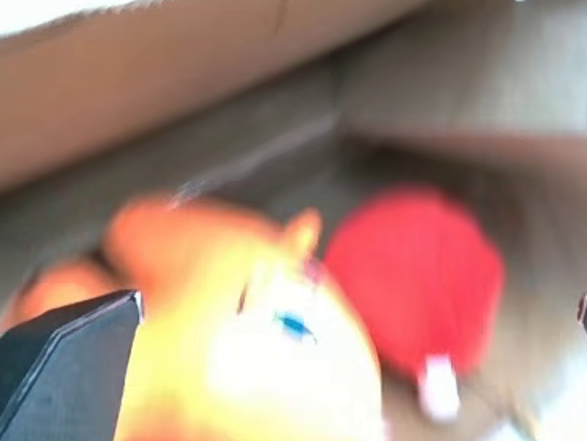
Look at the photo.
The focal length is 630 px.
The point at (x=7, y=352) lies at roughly seven centimetres from the camera.
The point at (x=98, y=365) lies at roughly eight centimetres from the camera.
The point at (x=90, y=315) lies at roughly nine centimetres from the camera.
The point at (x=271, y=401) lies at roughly seventeen centimetres from the camera.
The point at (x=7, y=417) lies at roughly six centimetres from the camera.
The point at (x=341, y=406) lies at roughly seventeen centimetres from the camera.
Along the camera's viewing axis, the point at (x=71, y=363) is eight centimetres out.
